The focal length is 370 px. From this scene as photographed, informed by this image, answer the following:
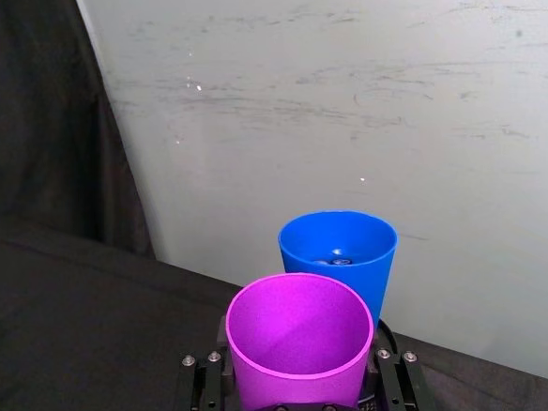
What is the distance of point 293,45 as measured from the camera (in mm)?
564

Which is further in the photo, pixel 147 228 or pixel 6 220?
pixel 147 228

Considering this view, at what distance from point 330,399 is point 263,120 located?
1.884ft

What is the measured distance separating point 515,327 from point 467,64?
0.406 meters

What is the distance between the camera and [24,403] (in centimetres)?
32.0

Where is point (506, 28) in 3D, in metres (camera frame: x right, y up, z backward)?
(0.266, 0.203, -0.425)

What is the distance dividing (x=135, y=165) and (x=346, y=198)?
535mm

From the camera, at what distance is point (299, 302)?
6.18 inches

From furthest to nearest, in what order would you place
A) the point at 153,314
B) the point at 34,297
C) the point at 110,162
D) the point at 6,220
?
1. the point at 110,162
2. the point at 6,220
3. the point at 34,297
4. the point at 153,314

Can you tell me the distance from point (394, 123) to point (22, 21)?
66.7cm

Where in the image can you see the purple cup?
[299, 344]

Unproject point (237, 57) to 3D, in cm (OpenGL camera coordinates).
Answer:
(-6.1, 24.9, -62.3)

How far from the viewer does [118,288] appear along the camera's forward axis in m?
0.458

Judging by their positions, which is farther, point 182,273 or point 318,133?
point 318,133

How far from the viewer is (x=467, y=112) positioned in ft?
1.580

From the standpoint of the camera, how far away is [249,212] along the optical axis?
0.765 m

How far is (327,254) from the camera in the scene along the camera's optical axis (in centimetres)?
23.3

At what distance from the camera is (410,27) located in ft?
1.554
